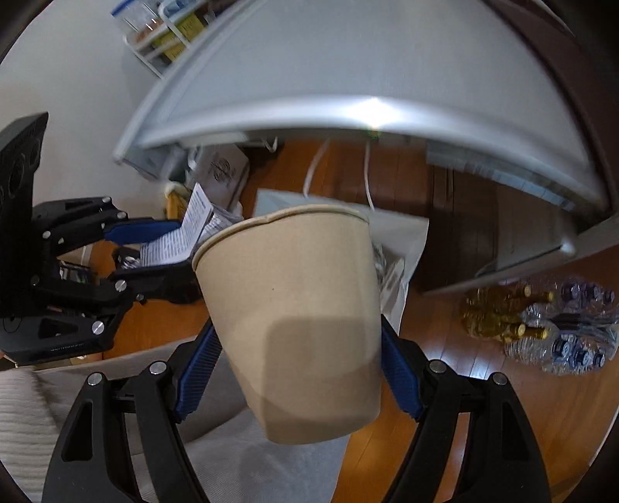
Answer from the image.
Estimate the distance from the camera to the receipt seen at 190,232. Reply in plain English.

The depth is 5.7 in.

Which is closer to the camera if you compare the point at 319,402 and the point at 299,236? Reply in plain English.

Going with the point at 319,402.

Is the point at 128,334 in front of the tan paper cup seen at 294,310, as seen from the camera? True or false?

false

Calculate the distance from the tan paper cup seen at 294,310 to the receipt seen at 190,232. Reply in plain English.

Around 4.0 in, point to point.

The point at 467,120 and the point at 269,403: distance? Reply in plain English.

Close to 6.1 in.

